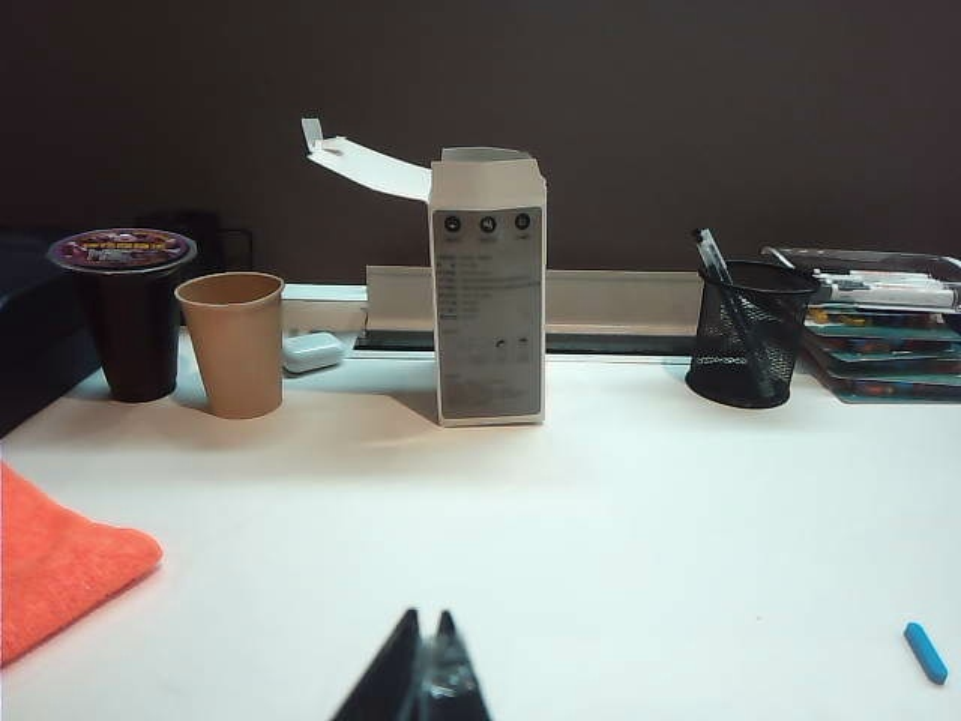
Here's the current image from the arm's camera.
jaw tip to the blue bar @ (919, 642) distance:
32.4 centimetres.
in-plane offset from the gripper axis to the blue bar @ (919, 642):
Right: 20.9 centimetres; down: 19.3 centimetres.
